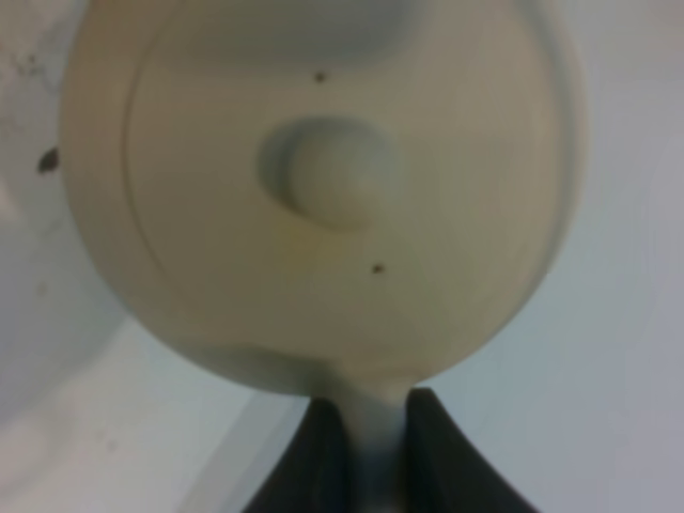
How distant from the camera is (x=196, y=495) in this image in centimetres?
31.8

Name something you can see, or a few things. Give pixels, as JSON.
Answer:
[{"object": "lid", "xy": [214, 278]}]

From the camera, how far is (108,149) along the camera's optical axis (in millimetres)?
140

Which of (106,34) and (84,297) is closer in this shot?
(106,34)

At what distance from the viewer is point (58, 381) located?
0.601 ft

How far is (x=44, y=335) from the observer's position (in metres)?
0.169

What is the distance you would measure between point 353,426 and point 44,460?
0.133 metres

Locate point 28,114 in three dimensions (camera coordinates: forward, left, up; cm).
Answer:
(13.1, 6.3, 2.9)

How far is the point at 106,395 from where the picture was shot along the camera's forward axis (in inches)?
8.21

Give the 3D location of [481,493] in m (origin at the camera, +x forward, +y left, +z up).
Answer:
(0.082, -0.018, -0.029)

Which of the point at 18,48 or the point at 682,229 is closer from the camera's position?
the point at 18,48

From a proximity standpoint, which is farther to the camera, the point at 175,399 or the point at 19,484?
the point at 175,399

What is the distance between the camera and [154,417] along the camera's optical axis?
244mm

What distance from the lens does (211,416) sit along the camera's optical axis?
28.8 centimetres

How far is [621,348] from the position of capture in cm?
34.0

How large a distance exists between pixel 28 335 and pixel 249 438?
0.194 meters

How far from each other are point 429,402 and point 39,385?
0.392 ft
